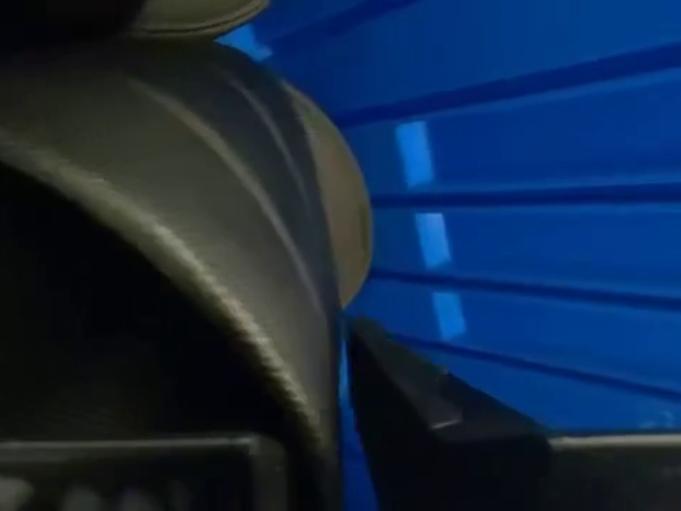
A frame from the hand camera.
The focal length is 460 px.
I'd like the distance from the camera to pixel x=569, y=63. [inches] Somewhere near 4.6 in.
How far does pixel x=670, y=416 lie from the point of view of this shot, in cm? Estimated at 13.8 cm.
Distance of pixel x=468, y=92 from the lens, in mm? The camera is 133 mm from pixel x=468, y=92.
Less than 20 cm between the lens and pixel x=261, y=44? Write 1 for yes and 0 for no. 1
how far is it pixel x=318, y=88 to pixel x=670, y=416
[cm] 14.4 cm or so.
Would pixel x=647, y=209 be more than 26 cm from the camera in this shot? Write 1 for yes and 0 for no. 0
